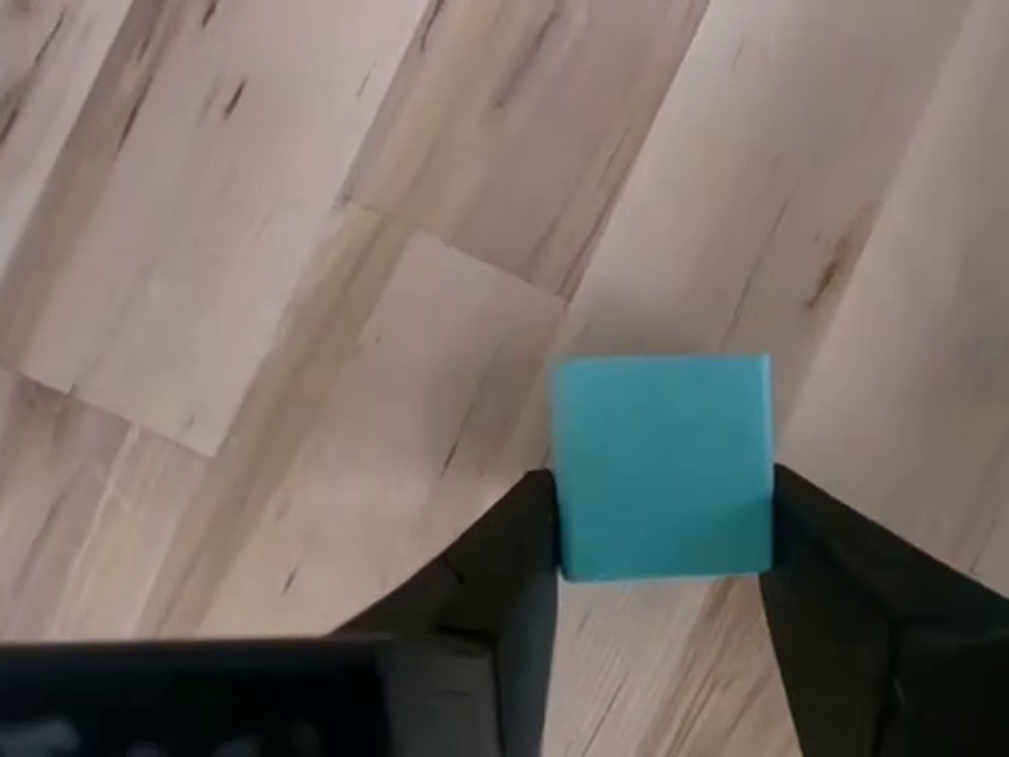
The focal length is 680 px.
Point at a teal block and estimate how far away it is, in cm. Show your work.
Position in the image: (659, 419)
Edge pixels: (658, 357), (668, 576)
Size in pixels = sqrt((668 - 658)**2 + (576 - 357)**2) = 219 px
Physical size ~ 3.0 cm
Distance from the camera = focal length * physical size / size in pixels = 680 * 3.0 / 219 = 9.3 cm
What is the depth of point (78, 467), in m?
0.113
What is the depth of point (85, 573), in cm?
11.3
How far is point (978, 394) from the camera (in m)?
0.125
